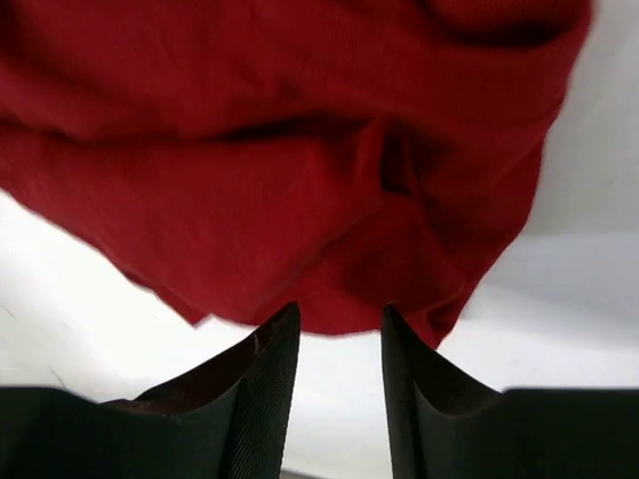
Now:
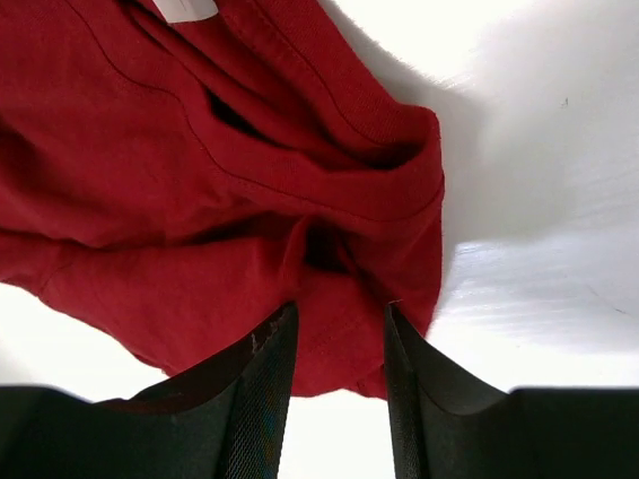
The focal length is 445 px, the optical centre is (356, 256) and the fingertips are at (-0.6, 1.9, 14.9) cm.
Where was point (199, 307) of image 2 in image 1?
[221, 223]
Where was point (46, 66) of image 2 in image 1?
out of view
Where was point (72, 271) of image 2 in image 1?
[60, 168]
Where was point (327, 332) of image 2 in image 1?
[373, 263]
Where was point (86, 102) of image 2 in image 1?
out of view
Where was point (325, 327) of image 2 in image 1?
[372, 256]
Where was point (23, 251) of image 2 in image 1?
out of view
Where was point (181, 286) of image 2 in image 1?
[201, 194]
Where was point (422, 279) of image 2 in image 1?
[506, 210]
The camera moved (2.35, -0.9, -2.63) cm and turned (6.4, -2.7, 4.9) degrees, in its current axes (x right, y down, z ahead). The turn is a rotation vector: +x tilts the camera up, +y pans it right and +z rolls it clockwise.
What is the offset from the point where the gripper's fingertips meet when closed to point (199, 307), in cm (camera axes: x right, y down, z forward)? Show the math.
Match in image 1: (221, 223)
Lens distortion: small
Corrected for the turn = (221, 223) rotated by (-6.4, 2.7, -4.9) degrees = (243, 283)
Parallax in x = 243 - 199 = 44 px
Pixels from centre = 243 - 356 = -113 px
Depth = (focal length * move right - pixels from centre * move ahead) / parallax = (445 * 2.35 - (-113) * (-2.63)) / 44 = (1045.75 - 297.19) / 44 = 748.56 / 44 = 17.0 cm
Right of the camera = (x - centre x) * depth / focal length = (199 - 356) * 17.0 / 445 = -6.0 cm
Down from the camera = (y - centre y) * depth / focal length = (307 - 256) * 17.0 / 445 = 1.9 cm
Offset = (right, down, depth) - fingertips = (-6.0, 1.9, 17.0) - (-0.6, 1.9, 14.9) = (-5.4, 0.0, 2.1) cm
Is that point where the fingertips would close? no
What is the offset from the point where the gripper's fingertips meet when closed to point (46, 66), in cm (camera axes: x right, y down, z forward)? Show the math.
Match in image 1: out of view, so can't triangulate
Estimated depth ≈ 16.2 cm
Right of the camera ≈ -11.5 cm
Down from the camera ≈ -7.0 cm
Offset = (right, down, depth) - fingertips = (-11.5, -7.0, 16.2) - (-0.6, 1.9, 14.9) = (-10.9, -8.9, 1.3) cm
Is that point where the fingertips would close? no
